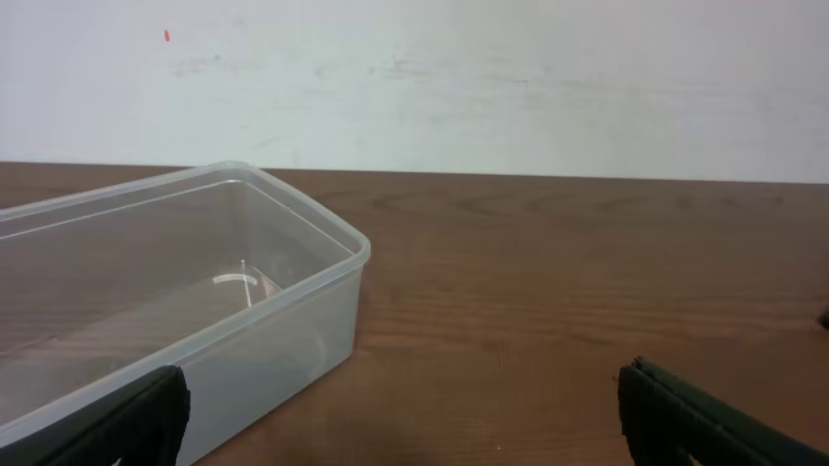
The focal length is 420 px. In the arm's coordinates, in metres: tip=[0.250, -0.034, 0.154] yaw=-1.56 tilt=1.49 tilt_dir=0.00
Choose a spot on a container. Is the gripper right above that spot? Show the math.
Container: at (185, 269)
Spot straight below the gripper: below the picture
Offset right in the picture ≈ -0.184 m
Offset up in the picture ≈ 0.230 m
Picture right, in the arm's axes = (cos(yaw), sin(yaw)) = (cos(-1.56), sin(-1.56)) = (0.011, -1.000)
Picture up, in the arm's axes = (-sin(yaw), cos(yaw)) = (1.000, 0.011)
Move = offset right · picture right + offset up · picture up = -0.184 · (0.011, -1.000) + 0.230 · (1.000, 0.011) = (0.228, 0.187) m
Goal = tip + move = (0.250, -0.034) + (0.228, 0.187) = (0.478, 0.153) m
Distance to move = √(0.228² + 0.187²) = 0.295 m
Lined up (within 0.02 m)? 0.295 ≥ 0.02, so no
